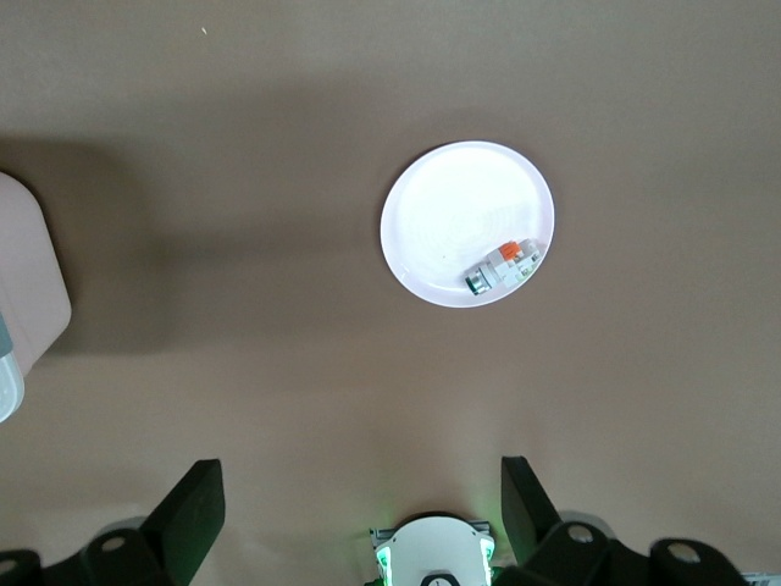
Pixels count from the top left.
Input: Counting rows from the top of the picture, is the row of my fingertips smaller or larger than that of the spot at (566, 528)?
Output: smaller
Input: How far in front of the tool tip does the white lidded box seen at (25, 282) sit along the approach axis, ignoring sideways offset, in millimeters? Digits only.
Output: 288
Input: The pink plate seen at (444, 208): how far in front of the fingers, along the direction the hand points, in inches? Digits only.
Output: 13.9
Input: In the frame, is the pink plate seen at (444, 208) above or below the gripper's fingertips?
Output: above
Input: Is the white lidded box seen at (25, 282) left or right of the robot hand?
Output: left
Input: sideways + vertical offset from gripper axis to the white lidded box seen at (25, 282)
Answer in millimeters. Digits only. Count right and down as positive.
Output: (-335, -39)
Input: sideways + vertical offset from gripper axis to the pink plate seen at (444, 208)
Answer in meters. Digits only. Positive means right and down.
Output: (0.069, -0.112)
